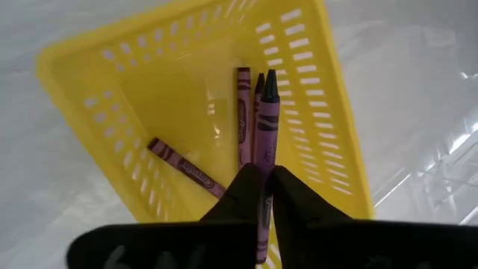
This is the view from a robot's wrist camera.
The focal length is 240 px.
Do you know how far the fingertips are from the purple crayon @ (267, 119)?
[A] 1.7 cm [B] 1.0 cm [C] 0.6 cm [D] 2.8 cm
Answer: D
